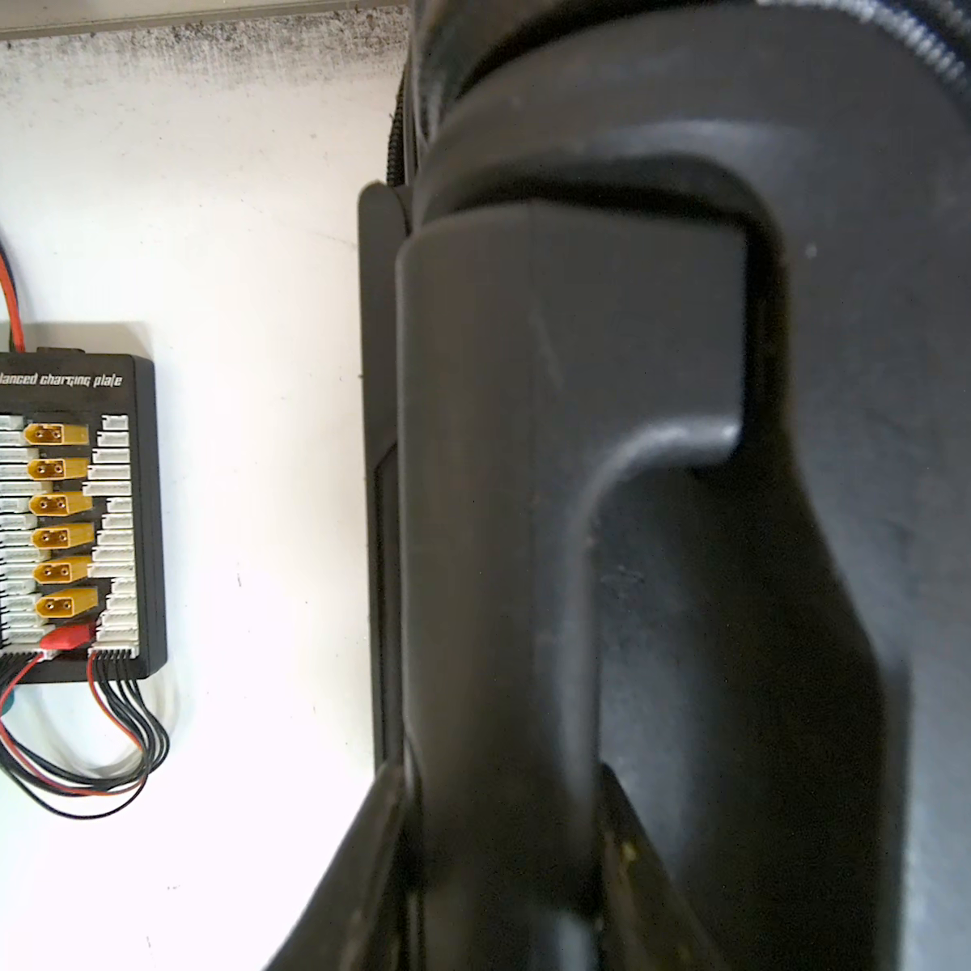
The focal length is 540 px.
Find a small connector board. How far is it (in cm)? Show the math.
Position in the image: (65, 406)
Edge pixels: (62, 350), (78, 680)
Apparent size = √((78 - 62)² + (680 - 350)²) = 330 px
True size ≈ 13.7 cm
Distance from the camera = focal length · true size / apparent size = 540 · 13.7 / 330 = 22.4 cm
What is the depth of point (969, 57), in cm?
6.6
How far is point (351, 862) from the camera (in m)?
0.070
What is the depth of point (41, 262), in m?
0.247
